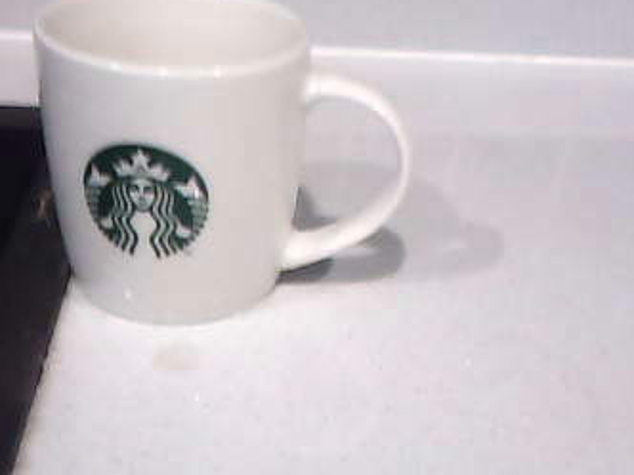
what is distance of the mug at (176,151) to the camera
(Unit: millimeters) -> around 256 millimeters
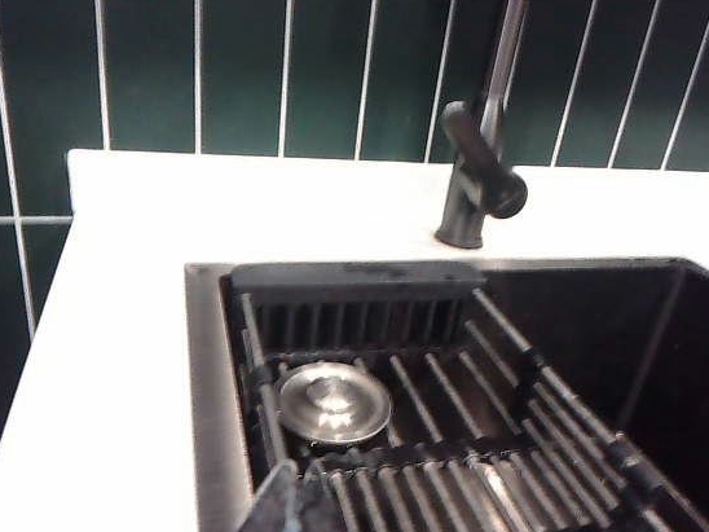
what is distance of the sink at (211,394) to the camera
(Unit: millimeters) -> around 323 millimeters
